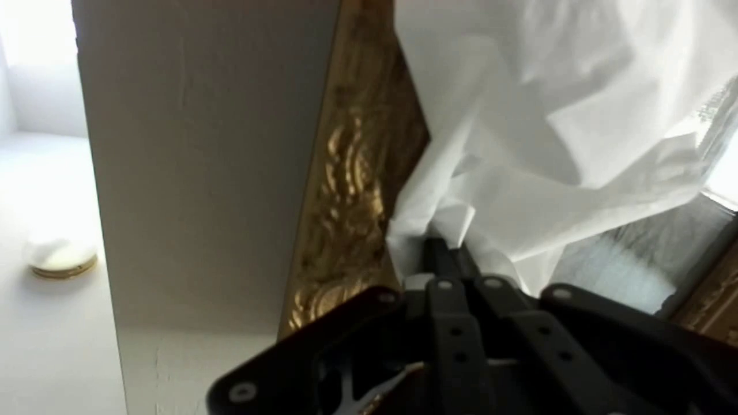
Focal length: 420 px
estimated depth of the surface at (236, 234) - 20.7 centimeters
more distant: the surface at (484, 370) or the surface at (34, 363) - The surface at (34, 363)
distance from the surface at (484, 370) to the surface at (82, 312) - 142.2 centimeters
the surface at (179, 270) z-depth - 21.6 centimeters
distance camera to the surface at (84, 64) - 15.4 centimeters
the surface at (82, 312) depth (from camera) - 120.0 centimeters
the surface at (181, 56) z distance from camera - 15.8 centimeters
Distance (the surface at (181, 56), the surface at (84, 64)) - 3.5 centimeters
